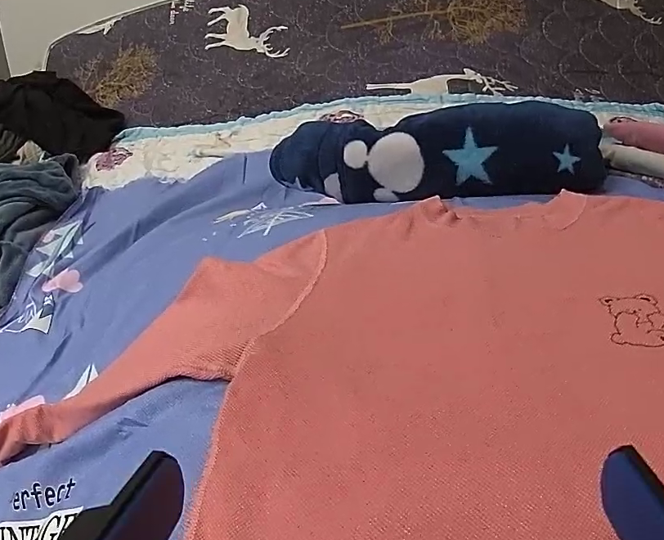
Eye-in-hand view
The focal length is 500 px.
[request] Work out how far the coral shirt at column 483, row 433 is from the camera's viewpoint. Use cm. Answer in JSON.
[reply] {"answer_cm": 22.6}
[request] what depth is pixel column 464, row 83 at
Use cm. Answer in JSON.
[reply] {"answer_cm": 96.6}
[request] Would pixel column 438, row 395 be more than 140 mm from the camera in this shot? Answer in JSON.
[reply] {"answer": true}
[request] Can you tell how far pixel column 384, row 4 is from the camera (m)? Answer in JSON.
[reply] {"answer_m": 1.135}
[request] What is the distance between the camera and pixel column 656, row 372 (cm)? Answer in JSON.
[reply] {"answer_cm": 23.3}
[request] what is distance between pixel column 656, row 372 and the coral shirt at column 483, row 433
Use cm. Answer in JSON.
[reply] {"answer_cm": 10.8}
